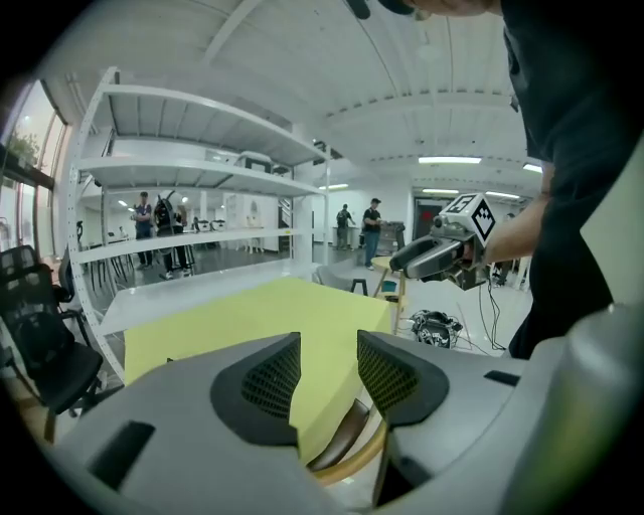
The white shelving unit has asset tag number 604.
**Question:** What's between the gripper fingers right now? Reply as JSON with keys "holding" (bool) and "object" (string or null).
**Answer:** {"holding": false, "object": null}

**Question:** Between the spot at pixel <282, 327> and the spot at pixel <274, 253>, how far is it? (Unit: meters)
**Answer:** 3.84 m

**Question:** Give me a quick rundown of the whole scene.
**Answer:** A fisheye view of a bright, open indoor workspace with a yellow-green surface in front and a white metal shelving unit behind it. A person in dark clothing stands close on the right with a handheld gripper-like device, and several people are standing further back. There's a black office chair on the left and a tangle of cables on the floor to the right.

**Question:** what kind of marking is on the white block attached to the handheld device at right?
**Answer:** black-and-white square fiducial marker

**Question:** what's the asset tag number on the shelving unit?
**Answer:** The shelving unit's asset tag number is 604.

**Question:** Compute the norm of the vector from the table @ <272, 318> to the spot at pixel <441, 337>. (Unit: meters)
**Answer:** 1.54 m

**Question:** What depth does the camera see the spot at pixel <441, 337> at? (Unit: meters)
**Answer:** 1.15 m

